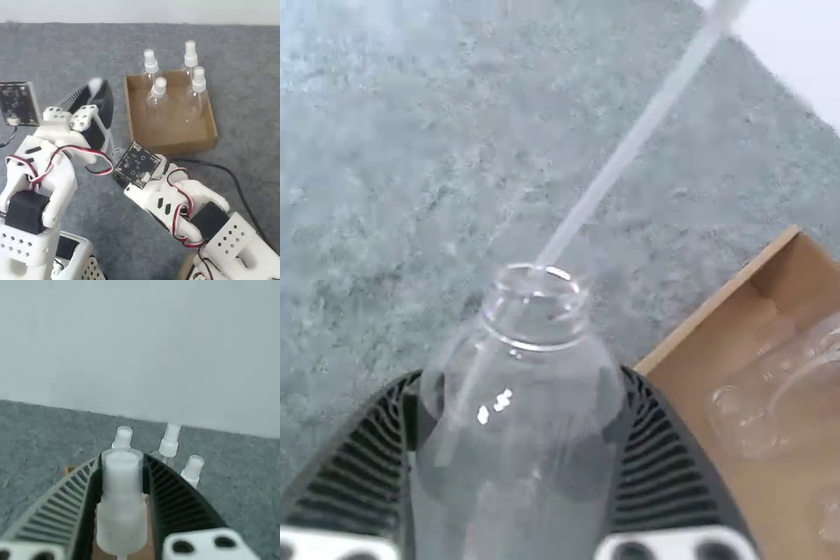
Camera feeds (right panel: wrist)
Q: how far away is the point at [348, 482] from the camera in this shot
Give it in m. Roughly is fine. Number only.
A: 0.08
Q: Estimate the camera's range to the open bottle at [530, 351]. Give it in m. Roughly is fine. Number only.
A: 0.11
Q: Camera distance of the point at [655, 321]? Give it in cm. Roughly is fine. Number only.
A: 29
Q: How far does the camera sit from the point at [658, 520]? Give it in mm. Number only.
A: 83
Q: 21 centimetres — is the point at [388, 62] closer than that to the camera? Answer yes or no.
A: No.
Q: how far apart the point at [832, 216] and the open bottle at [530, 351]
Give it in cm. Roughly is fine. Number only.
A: 35
